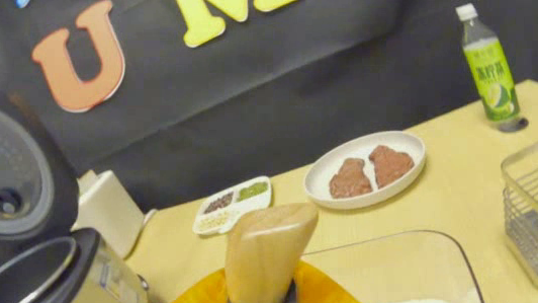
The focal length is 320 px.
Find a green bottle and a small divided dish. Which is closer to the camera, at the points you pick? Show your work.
Green bottle: pixel (487, 68), depth ~ 37.3 cm
Small divided dish: pixel (231, 206), depth ~ 58.9 cm
Compare the depths: 37.3 < 58.9
Closer: green bottle
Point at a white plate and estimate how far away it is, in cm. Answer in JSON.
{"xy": [365, 169], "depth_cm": 51.3}
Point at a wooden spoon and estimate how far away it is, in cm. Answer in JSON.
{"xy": [267, 256], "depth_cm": 8.9}
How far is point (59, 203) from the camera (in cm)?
32.4
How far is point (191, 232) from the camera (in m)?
0.567
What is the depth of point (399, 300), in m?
0.229
